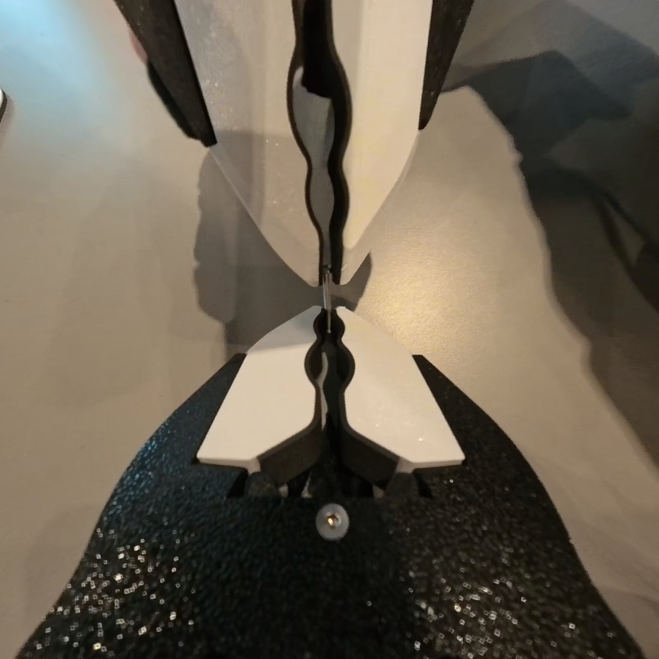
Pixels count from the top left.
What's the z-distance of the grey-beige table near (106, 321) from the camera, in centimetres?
around 15.5 cm
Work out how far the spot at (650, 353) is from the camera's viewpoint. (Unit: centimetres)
around 13.2 cm
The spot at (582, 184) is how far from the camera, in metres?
around 0.159 m
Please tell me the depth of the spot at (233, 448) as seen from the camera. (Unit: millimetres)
around 66 mm
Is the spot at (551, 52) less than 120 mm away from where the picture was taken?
no
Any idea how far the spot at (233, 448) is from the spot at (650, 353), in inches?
around 7.4 in
